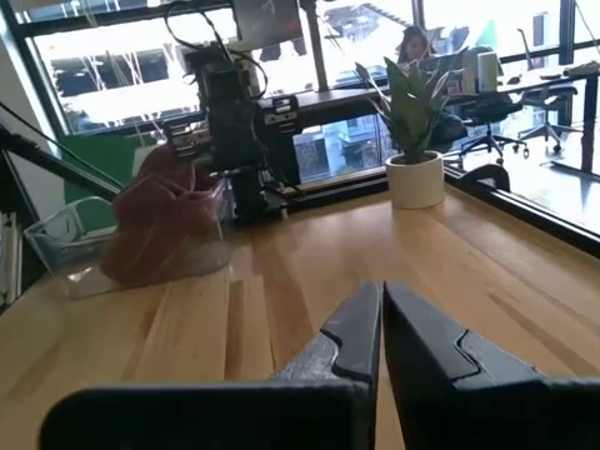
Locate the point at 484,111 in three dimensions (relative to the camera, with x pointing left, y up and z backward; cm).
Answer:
(-155.2, 95.4, -325.8)

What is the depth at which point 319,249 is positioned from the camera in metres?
0.58

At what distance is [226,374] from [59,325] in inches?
10.99

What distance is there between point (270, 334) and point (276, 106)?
1.100 feet

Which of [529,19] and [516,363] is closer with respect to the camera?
[516,363]

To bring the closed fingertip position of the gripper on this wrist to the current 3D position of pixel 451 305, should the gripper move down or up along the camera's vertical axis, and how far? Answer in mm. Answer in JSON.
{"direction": "down", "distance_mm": 60}

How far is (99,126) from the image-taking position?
133.40 inches

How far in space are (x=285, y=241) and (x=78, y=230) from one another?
324 millimetres

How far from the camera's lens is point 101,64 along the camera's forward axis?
127.95 inches

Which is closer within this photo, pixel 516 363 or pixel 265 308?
pixel 516 363

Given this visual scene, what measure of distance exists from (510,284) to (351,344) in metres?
0.39

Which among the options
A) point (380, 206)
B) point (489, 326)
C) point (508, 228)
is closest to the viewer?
point (489, 326)

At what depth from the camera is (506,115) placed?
3.28 metres

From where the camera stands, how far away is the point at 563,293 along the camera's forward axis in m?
0.36

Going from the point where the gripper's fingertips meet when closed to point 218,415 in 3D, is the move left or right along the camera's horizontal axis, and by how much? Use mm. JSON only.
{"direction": "left", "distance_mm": 30}

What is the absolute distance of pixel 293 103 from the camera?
1.984 feet

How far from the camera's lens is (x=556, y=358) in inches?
11.39

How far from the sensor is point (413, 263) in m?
0.48

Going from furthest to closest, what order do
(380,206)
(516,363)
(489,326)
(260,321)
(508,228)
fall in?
(380,206)
(508,228)
(260,321)
(489,326)
(516,363)

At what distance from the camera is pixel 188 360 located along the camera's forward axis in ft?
1.33

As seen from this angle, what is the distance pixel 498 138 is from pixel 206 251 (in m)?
3.65

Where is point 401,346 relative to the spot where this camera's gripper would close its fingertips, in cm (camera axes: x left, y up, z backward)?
(0.2, -0.6, 2.6)

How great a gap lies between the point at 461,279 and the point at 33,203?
2.251ft

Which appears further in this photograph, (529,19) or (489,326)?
(529,19)

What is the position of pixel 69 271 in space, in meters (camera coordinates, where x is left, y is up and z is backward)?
(0.312, -0.064, -0.591)

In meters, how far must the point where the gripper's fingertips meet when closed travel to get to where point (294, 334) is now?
0.31

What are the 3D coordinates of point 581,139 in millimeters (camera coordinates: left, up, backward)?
(-2325, 709, -3092)
